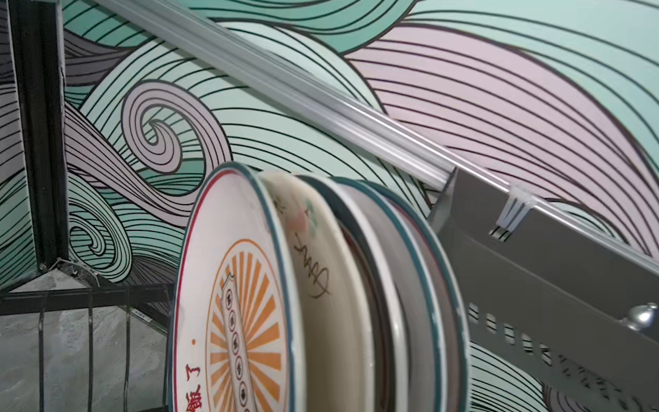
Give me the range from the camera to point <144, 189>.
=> 49.8 centimeters
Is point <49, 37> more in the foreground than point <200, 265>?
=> no
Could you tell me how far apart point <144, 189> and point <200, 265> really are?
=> 33.5 centimeters
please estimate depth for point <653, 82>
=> 26.4 centimeters
